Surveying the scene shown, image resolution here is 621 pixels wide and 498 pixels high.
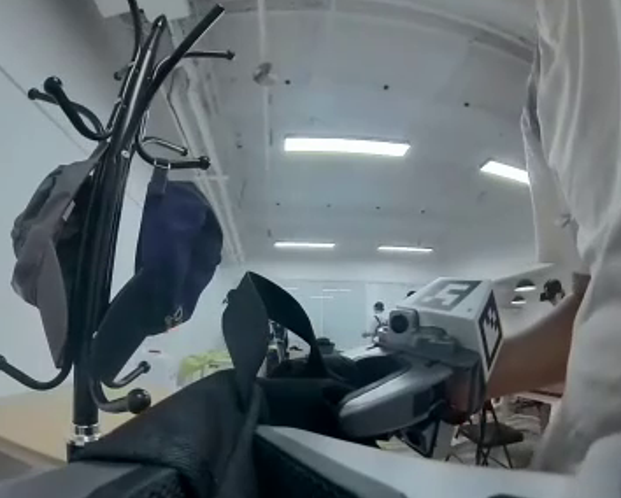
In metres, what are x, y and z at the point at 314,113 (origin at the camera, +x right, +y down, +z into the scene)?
(0.114, -1.653, 3.198)

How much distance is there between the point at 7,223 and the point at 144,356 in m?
1.62

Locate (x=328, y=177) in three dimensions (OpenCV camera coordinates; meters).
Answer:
(0.322, -1.161, 4.469)

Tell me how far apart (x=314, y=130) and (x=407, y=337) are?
142.34 inches

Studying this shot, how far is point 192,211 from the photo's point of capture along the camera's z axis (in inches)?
11.55

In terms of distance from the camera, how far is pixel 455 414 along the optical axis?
199 millimetres

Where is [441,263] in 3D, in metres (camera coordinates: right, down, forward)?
(2.943, 0.273, 6.044)

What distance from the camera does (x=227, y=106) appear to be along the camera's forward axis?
9.500ft

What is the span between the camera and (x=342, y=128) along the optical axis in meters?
3.48

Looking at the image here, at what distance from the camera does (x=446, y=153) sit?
152.99 inches

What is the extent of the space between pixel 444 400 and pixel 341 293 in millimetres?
5607

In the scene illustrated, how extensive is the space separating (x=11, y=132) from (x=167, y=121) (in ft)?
5.98

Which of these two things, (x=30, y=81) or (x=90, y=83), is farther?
(x=90, y=83)

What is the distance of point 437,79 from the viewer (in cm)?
276.2

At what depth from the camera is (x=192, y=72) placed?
1.73 meters

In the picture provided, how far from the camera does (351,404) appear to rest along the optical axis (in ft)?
0.52

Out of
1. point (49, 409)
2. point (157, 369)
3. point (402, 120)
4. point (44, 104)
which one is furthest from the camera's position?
point (402, 120)

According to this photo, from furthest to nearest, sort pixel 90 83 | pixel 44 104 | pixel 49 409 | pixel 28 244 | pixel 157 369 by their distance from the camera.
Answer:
1. pixel 157 369
2. pixel 90 83
3. pixel 44 104
4. pixel 49 409
5. pixel 28 244

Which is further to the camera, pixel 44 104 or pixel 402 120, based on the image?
pixel 402 120

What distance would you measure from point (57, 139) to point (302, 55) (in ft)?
7.79

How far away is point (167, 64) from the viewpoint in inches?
11.66

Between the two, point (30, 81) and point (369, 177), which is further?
point (369, 177)

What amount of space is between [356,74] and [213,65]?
1474mm
